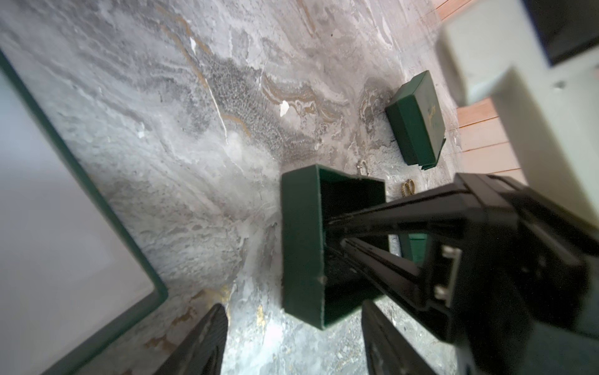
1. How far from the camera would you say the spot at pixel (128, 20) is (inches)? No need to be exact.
~4 inches
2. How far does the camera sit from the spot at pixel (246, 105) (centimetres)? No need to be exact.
~13 centimetres
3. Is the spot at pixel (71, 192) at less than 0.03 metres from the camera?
no
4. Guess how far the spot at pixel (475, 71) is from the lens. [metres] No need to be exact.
~0.07 metres
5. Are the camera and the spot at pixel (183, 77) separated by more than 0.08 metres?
yes
